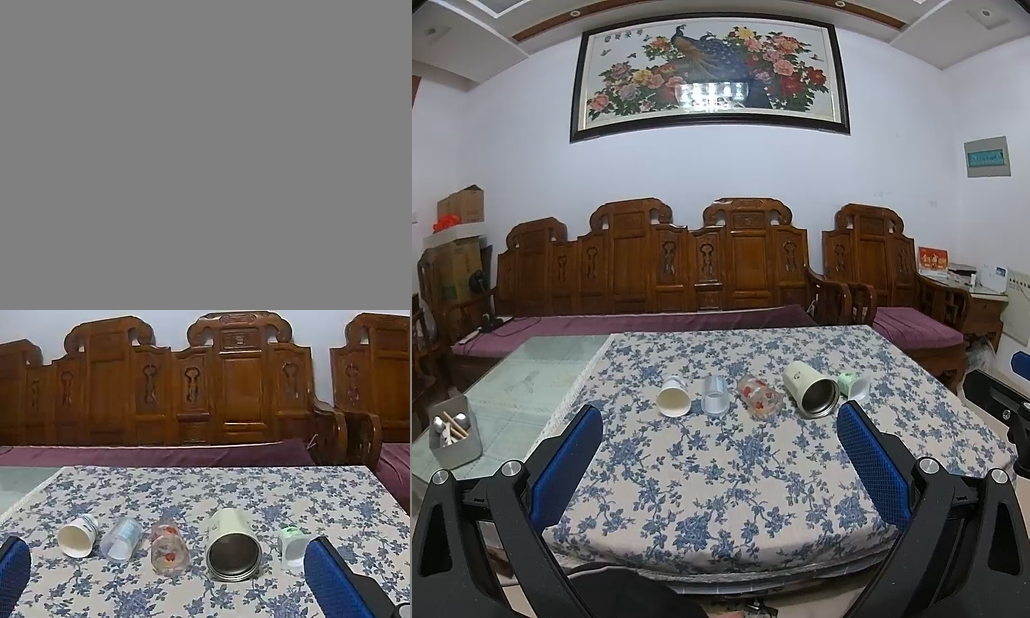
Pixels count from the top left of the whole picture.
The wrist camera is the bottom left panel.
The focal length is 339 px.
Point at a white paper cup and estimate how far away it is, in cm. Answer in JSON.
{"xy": [77, 535], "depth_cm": 60.8}
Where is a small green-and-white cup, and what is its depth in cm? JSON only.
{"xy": [291, 544], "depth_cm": 52.0}
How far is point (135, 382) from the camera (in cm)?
173.3
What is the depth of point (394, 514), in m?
0.634
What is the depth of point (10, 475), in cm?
109.8
